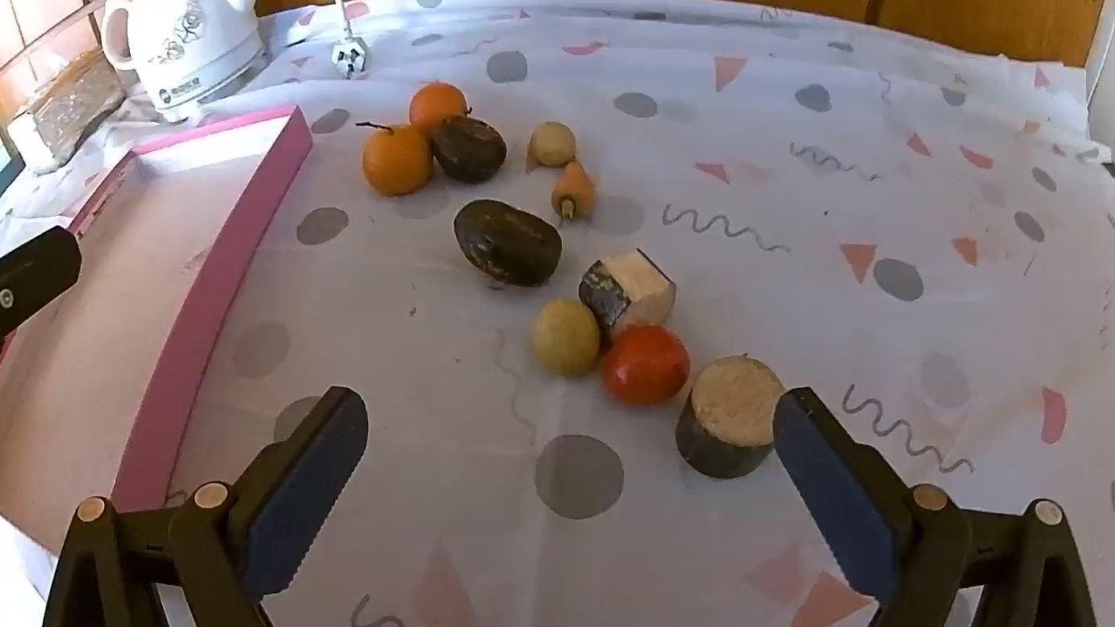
The width of the red tomato is three centimetres.
The red tomato has a depth from the camera of seventeen centimetres.
Of the carrot seen at (573,191) and the white flowered kettle, the one in front from the camera's view is the carrot.
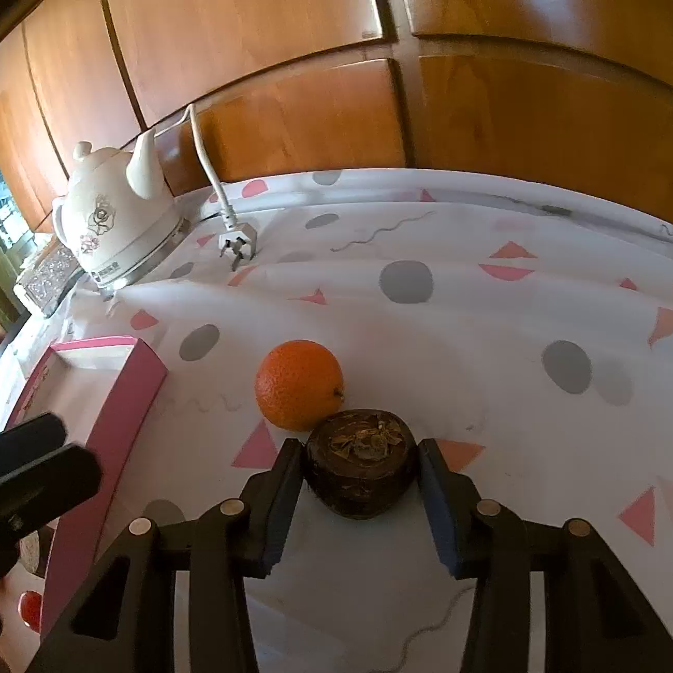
The width of the dark brown fruit seen at (361,454) is four centimetres.
The white kettle has a depth from the camera of twenty-four centimetres.
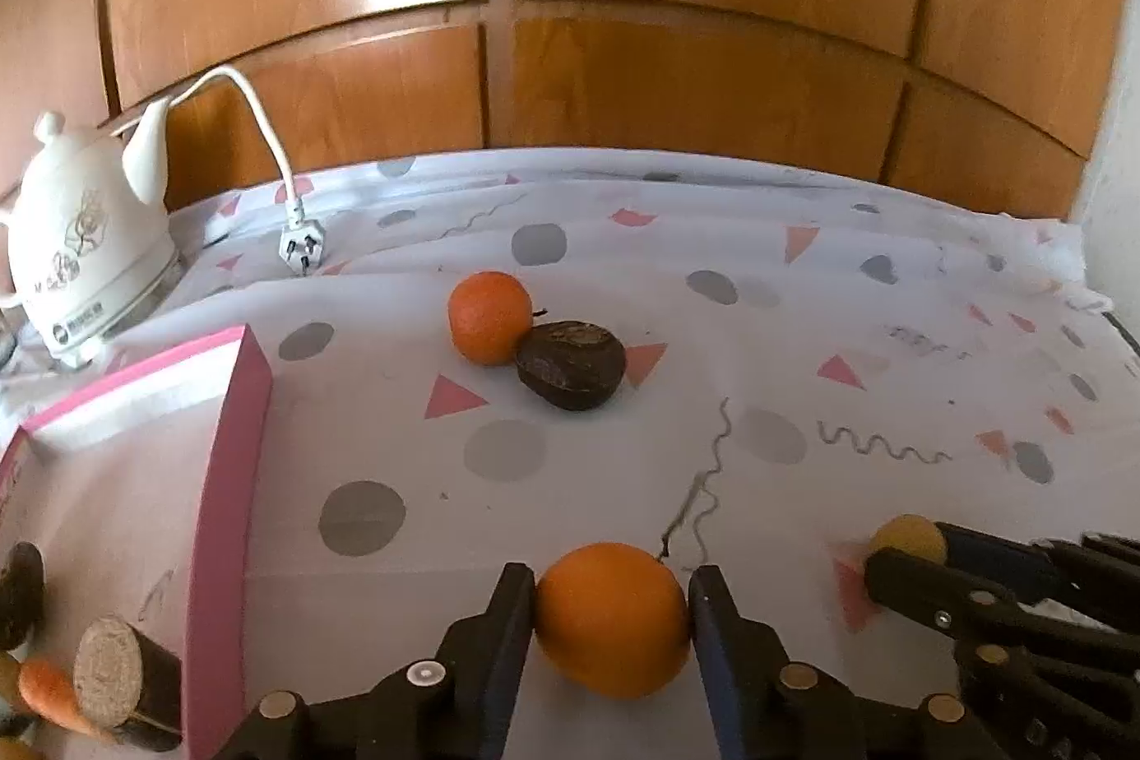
The width of the dark wrinkled fruit seen at (574,363) is four centimetres.
The large orange seen at (611,612) has a depth from the camera of eleven centimetres.
